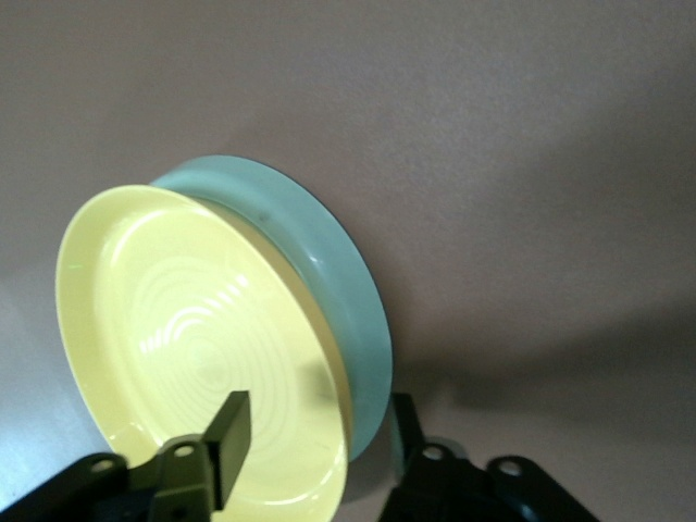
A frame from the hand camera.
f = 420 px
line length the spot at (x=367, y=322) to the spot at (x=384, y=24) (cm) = 11.9
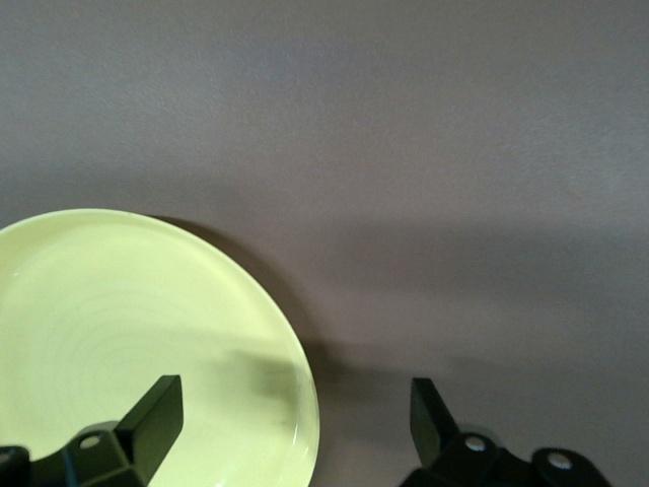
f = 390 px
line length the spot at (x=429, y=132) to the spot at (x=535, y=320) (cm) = 9.6
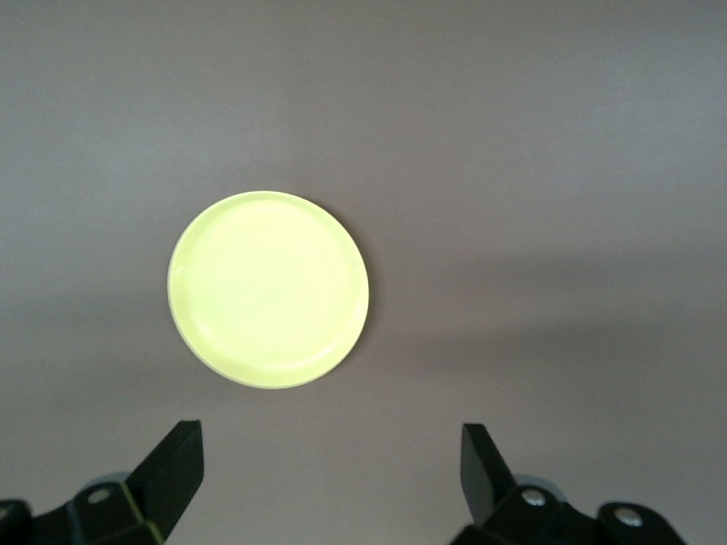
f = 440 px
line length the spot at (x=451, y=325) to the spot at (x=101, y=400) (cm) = 35.7
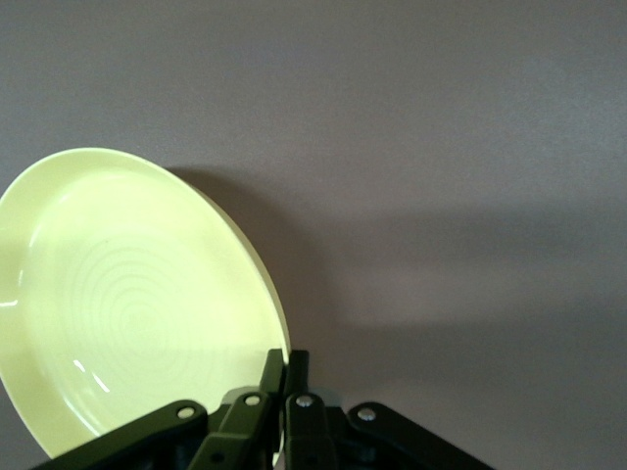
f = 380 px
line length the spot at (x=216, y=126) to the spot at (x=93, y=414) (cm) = 17.3
